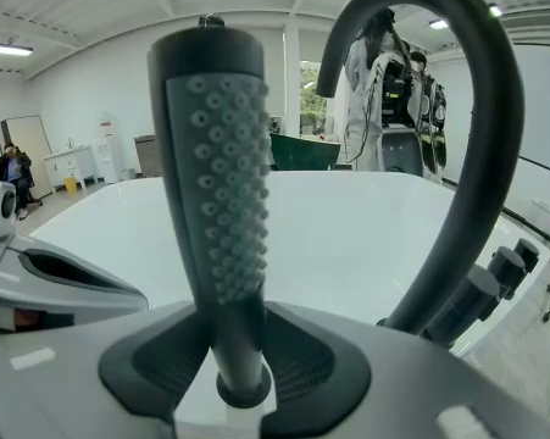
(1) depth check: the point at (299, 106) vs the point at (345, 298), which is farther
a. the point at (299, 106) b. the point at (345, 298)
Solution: a
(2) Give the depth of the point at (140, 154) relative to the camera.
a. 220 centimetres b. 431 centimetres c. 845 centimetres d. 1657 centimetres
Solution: a
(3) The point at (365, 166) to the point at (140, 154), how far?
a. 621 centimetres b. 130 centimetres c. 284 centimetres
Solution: c
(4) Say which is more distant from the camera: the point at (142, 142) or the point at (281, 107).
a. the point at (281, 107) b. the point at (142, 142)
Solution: a
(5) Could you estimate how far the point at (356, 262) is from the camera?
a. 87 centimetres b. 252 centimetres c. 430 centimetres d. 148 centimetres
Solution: a
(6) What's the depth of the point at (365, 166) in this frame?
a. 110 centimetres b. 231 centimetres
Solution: a
